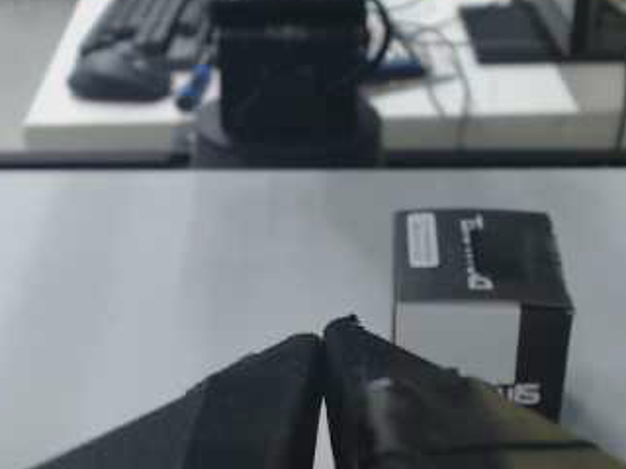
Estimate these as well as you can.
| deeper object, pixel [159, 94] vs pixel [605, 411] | pixel [159, 94] |
